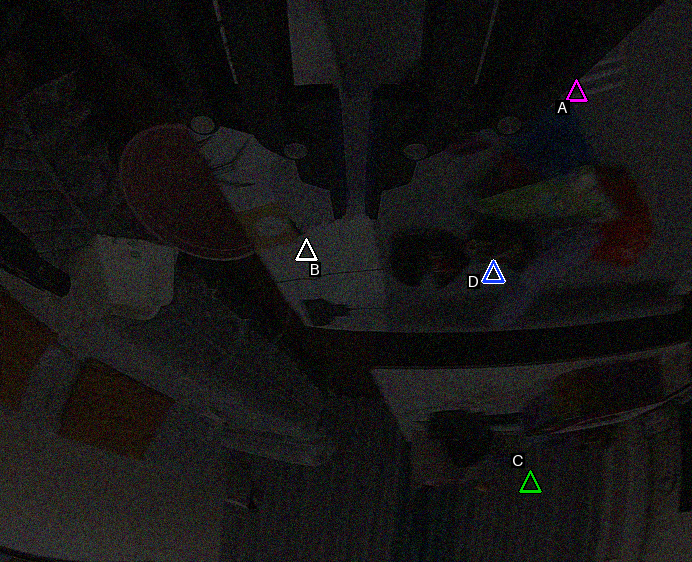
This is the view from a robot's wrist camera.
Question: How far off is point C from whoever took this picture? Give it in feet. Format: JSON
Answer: {"answer_ft": 4.8}

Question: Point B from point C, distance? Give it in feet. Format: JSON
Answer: {"answer_ft": 7.4}

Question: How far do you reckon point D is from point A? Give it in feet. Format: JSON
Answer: {"answer_ft": 0.8}

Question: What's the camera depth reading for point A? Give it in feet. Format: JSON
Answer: {"answer_ft": 0.5}

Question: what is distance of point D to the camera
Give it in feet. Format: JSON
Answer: {"answer_ft": 1.1}

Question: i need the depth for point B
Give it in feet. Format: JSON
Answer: {"answer_ft": 1.1}

